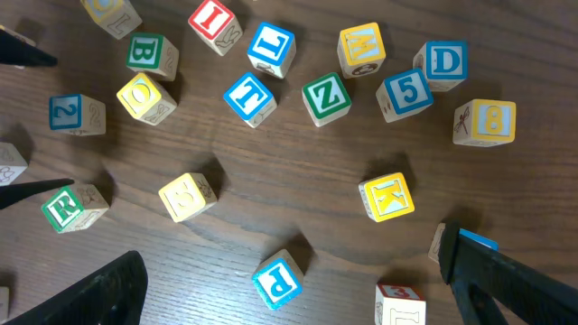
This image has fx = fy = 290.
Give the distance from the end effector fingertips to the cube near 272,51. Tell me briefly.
approx 7.3 inches
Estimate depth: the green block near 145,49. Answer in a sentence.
The green block near 145,49 sits about 9.6 inches away.
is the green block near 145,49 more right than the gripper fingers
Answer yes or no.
No.
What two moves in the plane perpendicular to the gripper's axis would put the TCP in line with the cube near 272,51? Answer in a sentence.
It's 0.5 inches left and 2.1 inches up in the gripper's frame.
